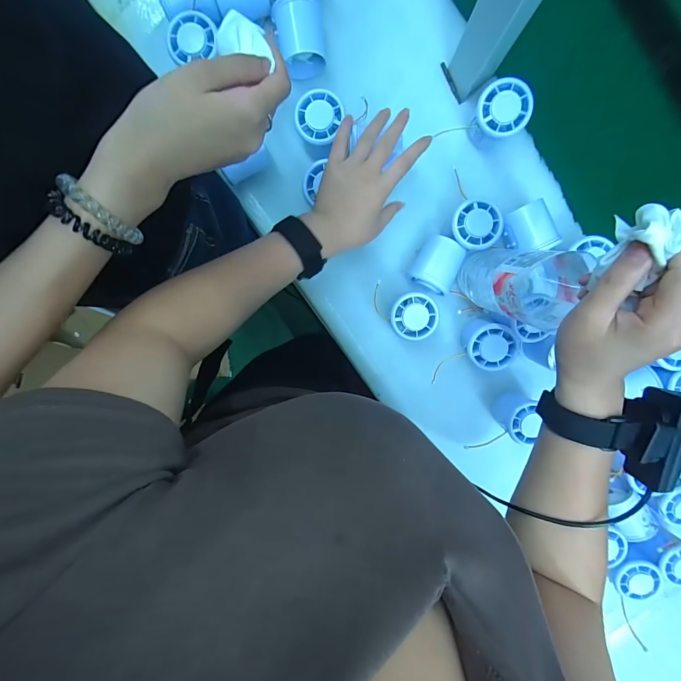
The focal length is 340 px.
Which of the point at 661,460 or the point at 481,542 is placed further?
the point at 661,460

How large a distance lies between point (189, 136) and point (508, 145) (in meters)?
0.387

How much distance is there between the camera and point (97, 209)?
0.199 metres

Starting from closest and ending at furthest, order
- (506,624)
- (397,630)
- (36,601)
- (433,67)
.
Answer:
1. (36,601)
2. (397,630)
3. (506,624)
4. (433,67)

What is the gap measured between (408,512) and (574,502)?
17.8 cm

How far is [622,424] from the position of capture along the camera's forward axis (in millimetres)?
240

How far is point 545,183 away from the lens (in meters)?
0.433

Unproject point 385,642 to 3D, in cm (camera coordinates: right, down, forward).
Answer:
(1.6, 10.6, 12.0)

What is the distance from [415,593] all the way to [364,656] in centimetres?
3.5

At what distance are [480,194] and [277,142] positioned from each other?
0.848 feet

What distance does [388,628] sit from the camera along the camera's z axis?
12.4cm

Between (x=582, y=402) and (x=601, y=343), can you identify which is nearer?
(x=601, y=343)

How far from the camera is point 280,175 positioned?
17.09 inches

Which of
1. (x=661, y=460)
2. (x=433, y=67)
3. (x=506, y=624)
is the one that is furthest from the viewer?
(x=433, y=67)

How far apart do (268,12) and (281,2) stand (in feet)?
0.061

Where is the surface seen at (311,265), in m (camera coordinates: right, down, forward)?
(-0.029, -0.074, 0.337)

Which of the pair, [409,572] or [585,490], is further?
[585,490]

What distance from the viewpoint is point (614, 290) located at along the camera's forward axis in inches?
8.00

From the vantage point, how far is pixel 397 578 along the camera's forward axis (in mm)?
139

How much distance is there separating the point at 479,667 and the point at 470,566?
0.043 meters

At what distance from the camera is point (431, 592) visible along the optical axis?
145 mm

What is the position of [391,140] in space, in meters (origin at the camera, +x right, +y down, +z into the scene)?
(0.050, -0.198, 0.340)

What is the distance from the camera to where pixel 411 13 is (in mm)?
411
